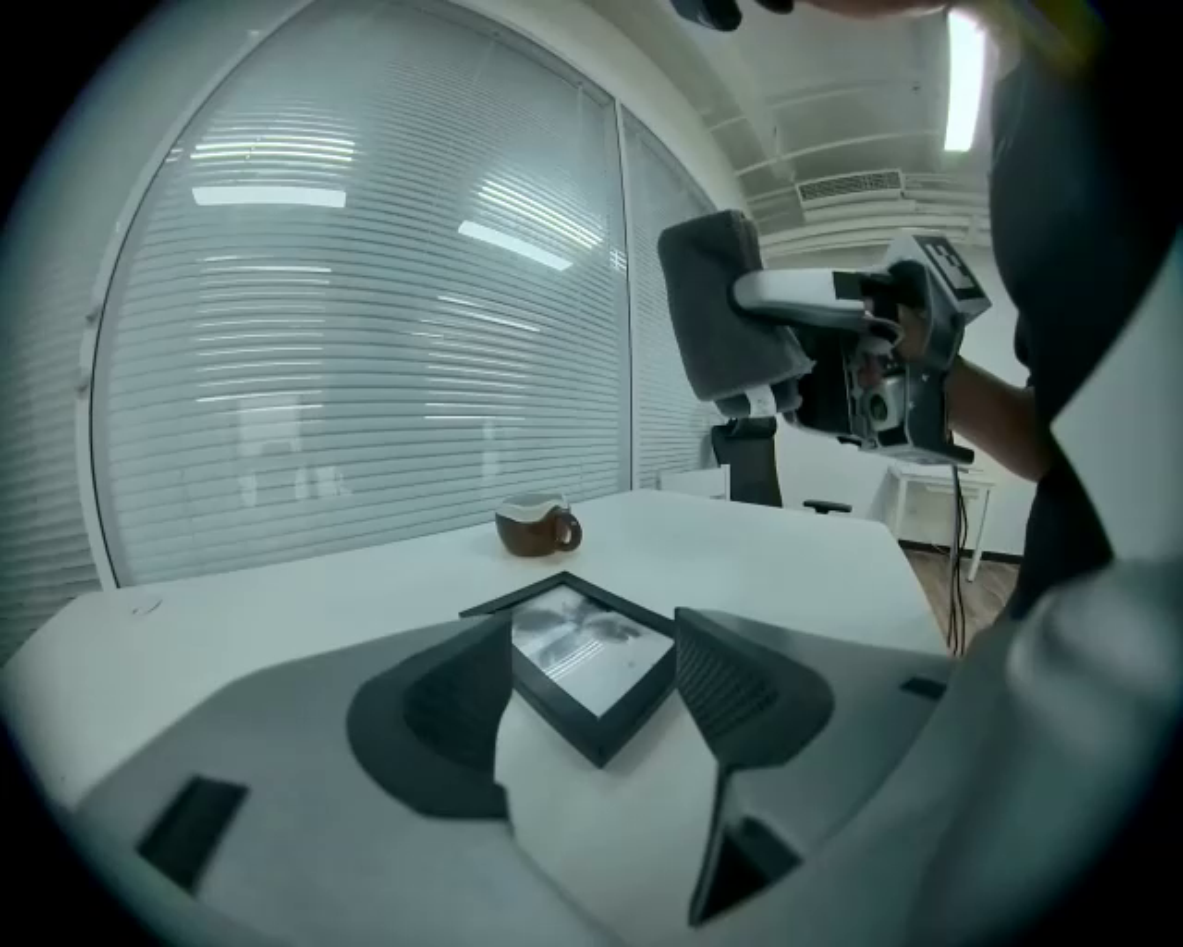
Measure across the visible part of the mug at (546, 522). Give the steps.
True span ≈ 10.5 cm
Opposite edges: (496, 529), (575, 519)
Span in the image = sqrt((575 - 496)^2 + (529 - 519)^2) = 80 px
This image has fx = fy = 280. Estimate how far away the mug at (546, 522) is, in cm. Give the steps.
Depth = focal length * true span / span in the image = 280 * 10.5 / 80 = 36.8 cm
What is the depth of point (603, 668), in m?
0.160
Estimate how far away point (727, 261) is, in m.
0.134
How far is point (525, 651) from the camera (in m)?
0.174
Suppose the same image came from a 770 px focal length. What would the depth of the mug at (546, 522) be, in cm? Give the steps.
Depth = focal length * true span / span in the image = 770 * 10.5 / 80 = 101.1 cm
